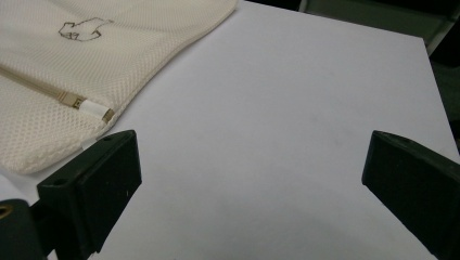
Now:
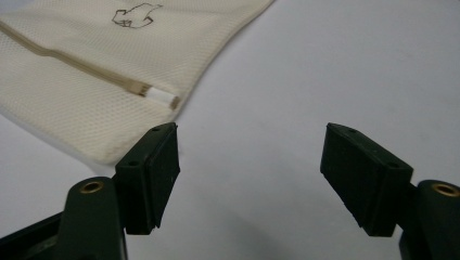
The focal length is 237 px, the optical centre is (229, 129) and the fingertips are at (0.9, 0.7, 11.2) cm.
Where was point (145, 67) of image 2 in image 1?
[83, 80]
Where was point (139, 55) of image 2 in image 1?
[81, 68]
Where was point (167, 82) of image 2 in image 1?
[102, 95]
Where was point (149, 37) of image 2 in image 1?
[93, 50]
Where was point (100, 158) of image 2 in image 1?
[18, 168]
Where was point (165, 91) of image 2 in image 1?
[99, 104]
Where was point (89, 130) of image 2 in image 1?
[13, 141]
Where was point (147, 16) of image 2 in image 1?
[95, 30]
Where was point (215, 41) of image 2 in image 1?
[159, 57]
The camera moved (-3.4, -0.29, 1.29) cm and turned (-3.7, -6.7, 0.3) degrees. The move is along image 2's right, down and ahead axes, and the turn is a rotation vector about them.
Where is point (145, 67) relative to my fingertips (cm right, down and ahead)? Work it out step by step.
Match in image 1: (83, 80)
Lens distortion: small
Without the rotation = (83, 80) rotated by (3.7, 6.7, -0.3) degrees = (117, 68)
Shift in x = 117 - 145 = -28 px
Pixels from centre = 117 - 229 = -112 px
Depth = (focal length × move right - pixels from centre × move ahead) / shift = (237 × (-3.4) - (-112) × 1.29) / (-28) = (-805.8 - (-144.48)) / (-28) = -661.32 / (-28) = 23.6 cm
Right of the camera = (x - centre x) × depth / focal length = (145 - 229) × 23.6 / 237 = -8.4 cm
Down from the camera = (y - centre y) × depth / focal length = (67 - 129) × 23.6 / 237 = -6.2 cm
Offset = (right, down, depth) - fingertips = (-8.4, -6.2, 23.6) - (0.9, 0.7, 11.2) = (-9.3, -6.9, 12.4) cm
Would the fingertips close on that exact spot? no
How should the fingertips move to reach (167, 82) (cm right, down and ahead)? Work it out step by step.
Match in image 1: (102, 95)
Lens distortion: small
Without the rotation = (102, 95) rotated by (3.7, 6.7, -0.3) degrees = (134, 82)
Shift in x = 134 - 167 = -33 px
Pixels from centre = 134 - 229 = -95 px
Depth = (focal length × move right - pixels from centre × move ahead) / shift = (237 × (-3.4) - (-95) × 1.29) / (-33) = (-805.8 - (-122.55)) / (-33) = -683.25 / (-33) = 20.7 cm
Right of the camera = (x - centre x) × depth / focal length = (167 - 229) × 20.7 / 237 = -5.4 cm
Down from the camera = (y - centre y) × depth / focal length = (82 - 129) × 20.7 / 237 = -4.1 cm
Offset = (right, down, depth) - fingertips = (-5.4, -4.1, 20.7) - (0.9, 0.7, 11.2) = (-6.3, -4.8, 9.5) cm
Would the fingertips close on that exact spot? no
